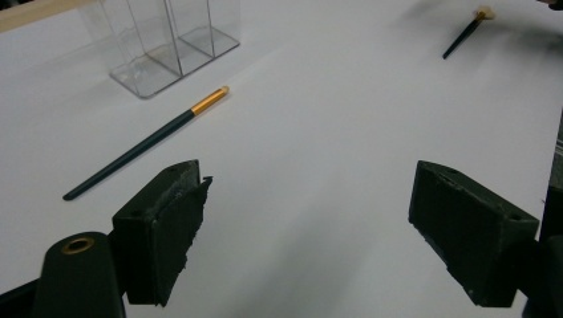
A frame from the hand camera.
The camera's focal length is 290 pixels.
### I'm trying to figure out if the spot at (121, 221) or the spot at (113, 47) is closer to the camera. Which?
spot at (121, 221)

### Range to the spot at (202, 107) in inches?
9.8

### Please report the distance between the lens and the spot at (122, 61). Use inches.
9.1

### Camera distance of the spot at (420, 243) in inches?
7.7

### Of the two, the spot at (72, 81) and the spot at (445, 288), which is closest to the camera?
spot at (445, 288)

